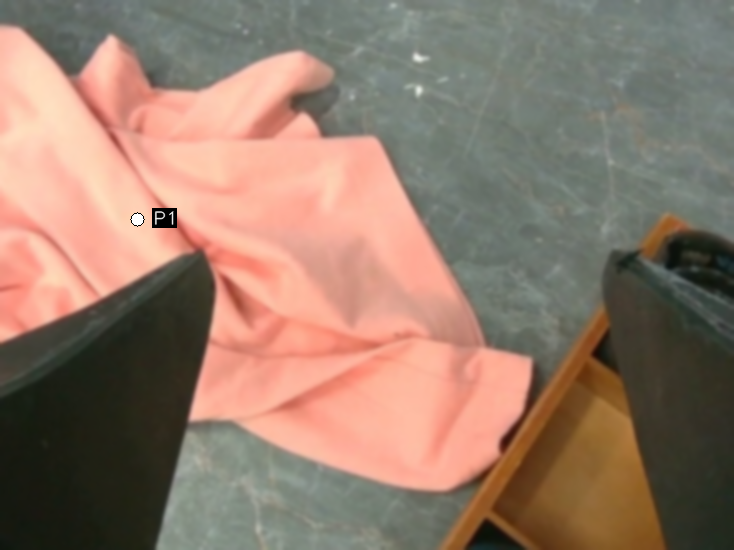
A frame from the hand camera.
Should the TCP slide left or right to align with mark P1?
left

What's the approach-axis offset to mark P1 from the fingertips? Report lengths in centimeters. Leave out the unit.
14.3

